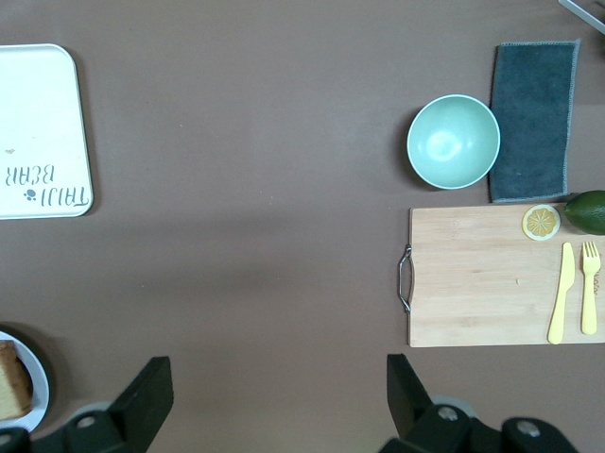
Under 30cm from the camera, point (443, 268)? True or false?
false

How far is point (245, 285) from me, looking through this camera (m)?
Approximately 0.62m.

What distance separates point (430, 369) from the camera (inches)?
Somewhere near 25in.

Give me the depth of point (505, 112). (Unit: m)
About 0.56m from the camera.

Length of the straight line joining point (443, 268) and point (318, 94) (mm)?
343mm

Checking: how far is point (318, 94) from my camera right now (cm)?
Roughly 57cm.

